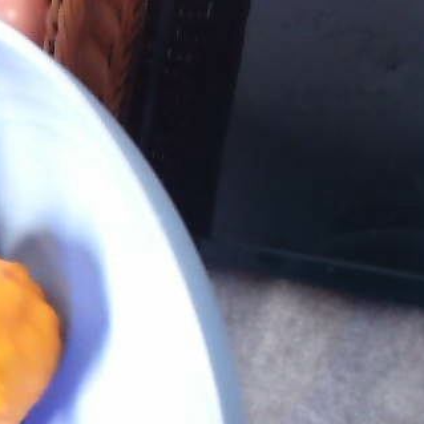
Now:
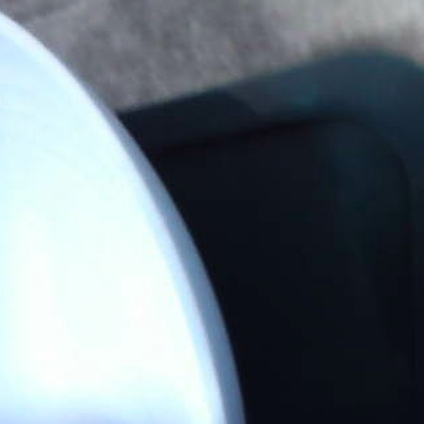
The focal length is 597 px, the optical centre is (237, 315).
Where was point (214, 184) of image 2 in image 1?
out of view
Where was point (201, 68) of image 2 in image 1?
out of view
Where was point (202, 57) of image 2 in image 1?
out of view
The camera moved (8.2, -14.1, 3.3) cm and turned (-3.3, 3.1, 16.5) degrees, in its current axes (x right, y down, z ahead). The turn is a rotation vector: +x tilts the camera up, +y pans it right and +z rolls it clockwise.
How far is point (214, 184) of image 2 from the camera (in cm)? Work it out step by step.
Same point in image 1: out of view, so can't triangulate
Estimated depth ≈ 13.8 cm
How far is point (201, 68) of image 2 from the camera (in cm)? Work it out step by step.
Same point in image 1: out of view, so can't triangulate
Estimated depth ≈ 13.9 cm
